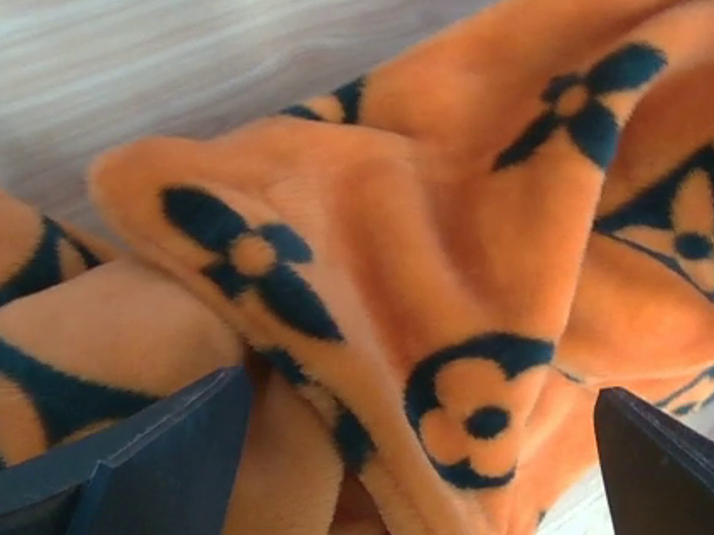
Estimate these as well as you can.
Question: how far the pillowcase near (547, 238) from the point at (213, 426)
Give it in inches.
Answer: approximately 4.4 inches

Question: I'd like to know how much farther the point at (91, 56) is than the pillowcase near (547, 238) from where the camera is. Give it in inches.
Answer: approximately 1.3 inches

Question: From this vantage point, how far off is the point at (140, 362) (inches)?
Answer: approximately 5.9 inches

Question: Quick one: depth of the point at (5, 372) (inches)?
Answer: approximately 5.5 inches

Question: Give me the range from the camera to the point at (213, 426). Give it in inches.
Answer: approximately 5.0 inches

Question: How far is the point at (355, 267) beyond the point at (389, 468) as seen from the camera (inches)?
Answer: approximately 1.6 inches

